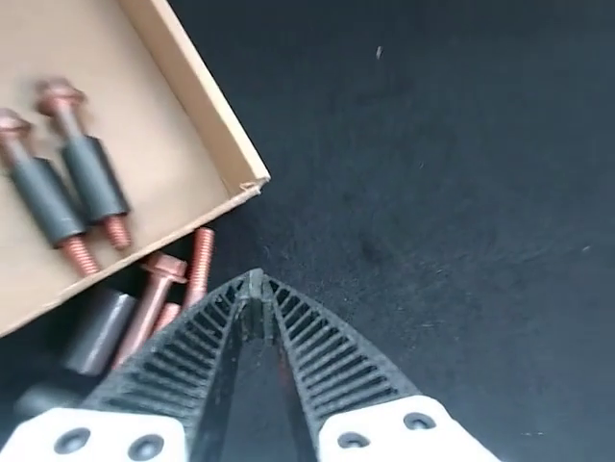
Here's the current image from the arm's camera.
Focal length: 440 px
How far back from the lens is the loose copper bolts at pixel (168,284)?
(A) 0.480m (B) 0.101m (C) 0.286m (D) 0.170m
D

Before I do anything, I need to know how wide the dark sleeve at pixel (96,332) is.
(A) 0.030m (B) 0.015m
B

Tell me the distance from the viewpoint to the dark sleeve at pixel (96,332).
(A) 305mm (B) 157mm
B

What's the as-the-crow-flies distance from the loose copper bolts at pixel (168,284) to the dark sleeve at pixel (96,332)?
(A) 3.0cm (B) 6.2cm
A

